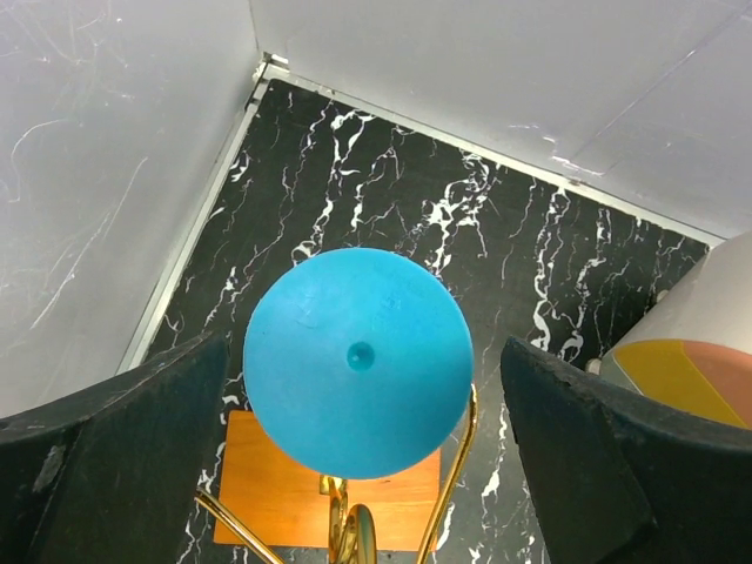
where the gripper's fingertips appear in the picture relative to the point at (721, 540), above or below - above
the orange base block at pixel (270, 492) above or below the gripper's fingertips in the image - below
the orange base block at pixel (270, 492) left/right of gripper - left
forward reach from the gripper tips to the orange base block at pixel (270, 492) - 1.8 inches
